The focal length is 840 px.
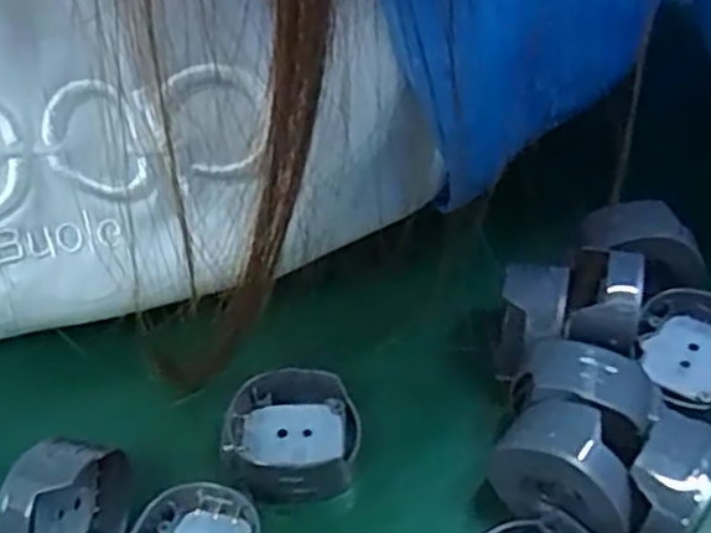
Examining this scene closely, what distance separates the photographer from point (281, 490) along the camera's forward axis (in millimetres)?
171

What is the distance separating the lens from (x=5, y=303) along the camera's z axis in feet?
0.640

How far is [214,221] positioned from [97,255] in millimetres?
31

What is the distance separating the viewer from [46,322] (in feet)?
0.651

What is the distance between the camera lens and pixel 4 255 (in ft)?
0.629

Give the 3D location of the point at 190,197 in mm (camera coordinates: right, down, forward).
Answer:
(-37, -15, 184)

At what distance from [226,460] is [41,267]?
64mm

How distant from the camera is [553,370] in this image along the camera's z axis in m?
0.171

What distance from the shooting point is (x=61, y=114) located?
17.8cm

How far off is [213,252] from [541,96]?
3.29 inches

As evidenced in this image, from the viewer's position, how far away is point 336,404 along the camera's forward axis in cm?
18.5

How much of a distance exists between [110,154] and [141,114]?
1.9cm

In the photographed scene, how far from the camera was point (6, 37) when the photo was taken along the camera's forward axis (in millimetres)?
170

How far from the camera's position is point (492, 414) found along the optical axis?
18.8 cm

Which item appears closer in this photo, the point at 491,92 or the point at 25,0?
the point at 25,0

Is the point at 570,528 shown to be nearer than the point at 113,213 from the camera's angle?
Yes

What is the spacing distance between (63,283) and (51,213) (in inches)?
0.67

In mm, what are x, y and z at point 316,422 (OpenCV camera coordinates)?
(-8, 34, 182)

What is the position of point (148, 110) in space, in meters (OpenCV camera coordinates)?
(-0.042, -0.031, 0.167)
